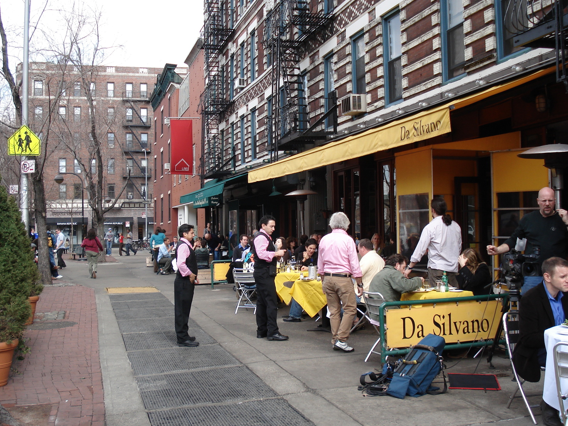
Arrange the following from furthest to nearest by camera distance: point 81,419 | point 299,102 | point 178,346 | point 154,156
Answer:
point 154,156 → point 299,102 → point 178,346 → point 81,419

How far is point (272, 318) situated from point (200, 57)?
25882 millimetres

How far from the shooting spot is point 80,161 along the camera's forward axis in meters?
27.7

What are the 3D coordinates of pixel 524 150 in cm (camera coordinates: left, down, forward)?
(-355, -92, 822)

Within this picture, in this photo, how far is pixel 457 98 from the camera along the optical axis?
9.41 metres

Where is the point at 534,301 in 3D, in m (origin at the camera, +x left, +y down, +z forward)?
(-2.08, 0.73, 4.63)

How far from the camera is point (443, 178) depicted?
1002 cm

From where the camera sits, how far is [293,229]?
19480mm

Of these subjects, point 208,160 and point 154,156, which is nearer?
point 208,160

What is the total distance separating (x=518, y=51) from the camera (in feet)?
28.2

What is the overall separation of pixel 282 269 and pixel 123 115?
38.2 m

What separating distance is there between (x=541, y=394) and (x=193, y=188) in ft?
96.9

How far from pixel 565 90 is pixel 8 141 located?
10.8 meters

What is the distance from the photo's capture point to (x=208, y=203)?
21.0 meters

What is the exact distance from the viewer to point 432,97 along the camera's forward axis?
10576 millimetres

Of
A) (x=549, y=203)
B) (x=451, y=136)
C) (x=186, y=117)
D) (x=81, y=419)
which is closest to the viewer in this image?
(x=81, y=419)

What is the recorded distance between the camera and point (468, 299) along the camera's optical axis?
6.41 meters

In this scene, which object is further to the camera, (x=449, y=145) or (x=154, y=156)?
(x=154, y=156)

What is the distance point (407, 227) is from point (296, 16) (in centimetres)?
757

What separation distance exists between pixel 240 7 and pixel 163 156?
22349 mm

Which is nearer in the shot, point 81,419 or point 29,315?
point 81,419

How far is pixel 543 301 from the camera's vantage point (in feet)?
15.2

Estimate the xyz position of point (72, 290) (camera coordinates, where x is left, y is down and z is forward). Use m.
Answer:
(5.80, 2.14, 15.14)
